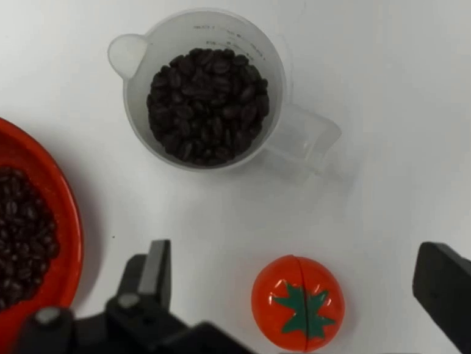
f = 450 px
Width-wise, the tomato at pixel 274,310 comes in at 0.06 m.
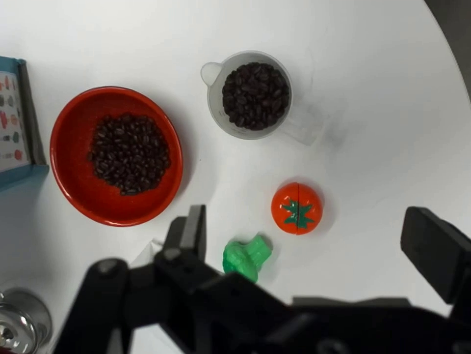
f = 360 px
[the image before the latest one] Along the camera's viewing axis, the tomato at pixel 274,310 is 0.27 m out.
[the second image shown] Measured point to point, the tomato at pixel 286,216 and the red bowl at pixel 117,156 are 0.23 m apart.
